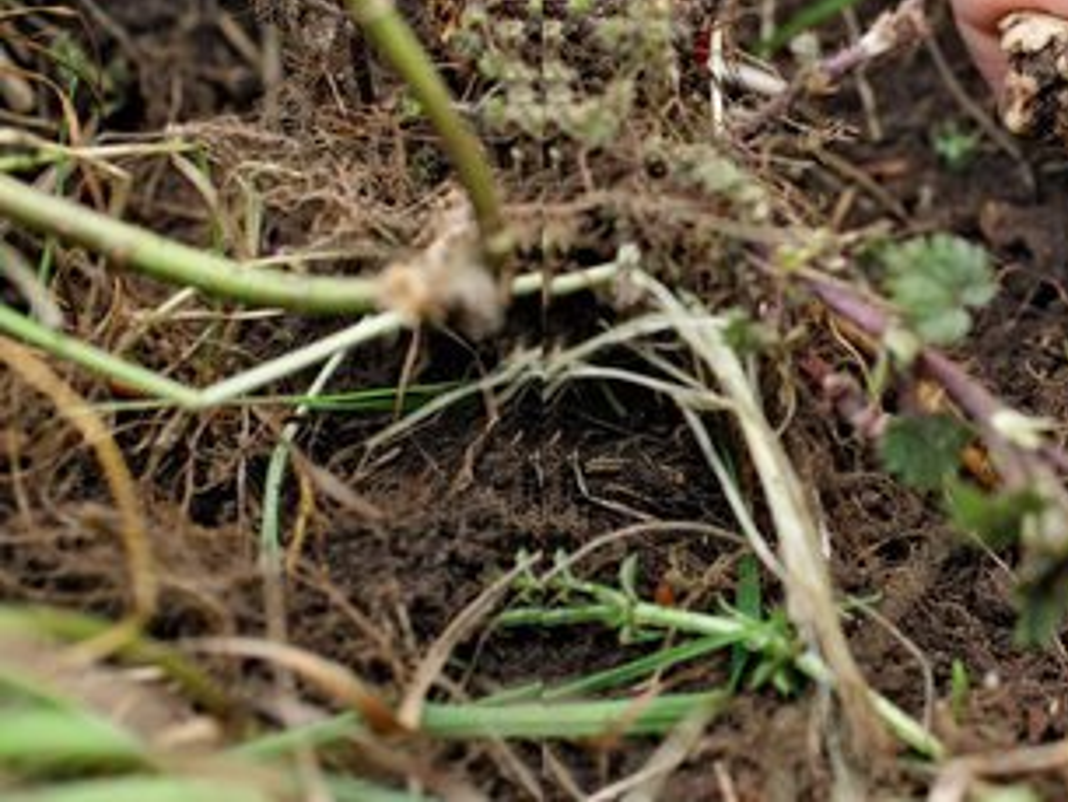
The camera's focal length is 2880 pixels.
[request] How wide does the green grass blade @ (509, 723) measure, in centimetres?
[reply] 0.6cm
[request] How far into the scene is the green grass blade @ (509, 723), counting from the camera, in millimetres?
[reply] 507mm
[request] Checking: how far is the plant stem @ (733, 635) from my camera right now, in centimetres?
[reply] 52.9cm
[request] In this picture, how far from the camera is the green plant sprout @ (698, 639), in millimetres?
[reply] 539mm
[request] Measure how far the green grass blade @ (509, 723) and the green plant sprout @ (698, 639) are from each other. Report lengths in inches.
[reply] 1.8in
